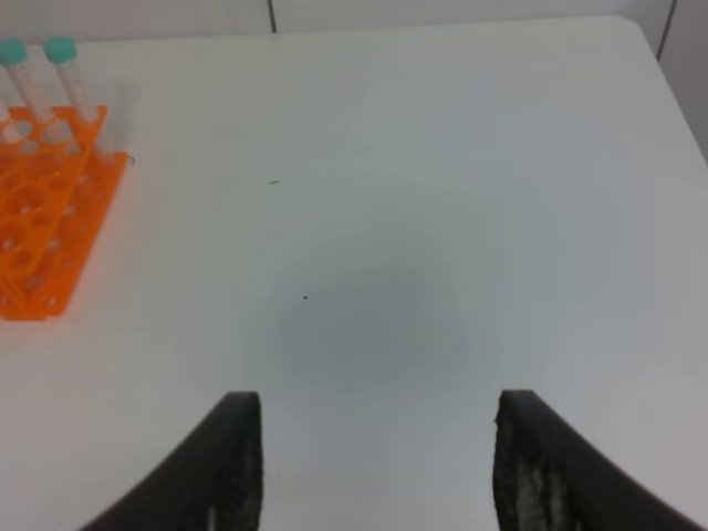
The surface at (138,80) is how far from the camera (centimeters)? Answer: 64.7 centimeters
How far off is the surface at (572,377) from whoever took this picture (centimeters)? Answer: 40.7 centimeters
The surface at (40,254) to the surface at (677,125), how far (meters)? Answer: 0.499 meters
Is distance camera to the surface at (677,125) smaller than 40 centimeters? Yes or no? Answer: No
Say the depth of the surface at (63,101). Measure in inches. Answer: 22.9 inches
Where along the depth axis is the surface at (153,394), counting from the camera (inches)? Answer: 16.3 inches
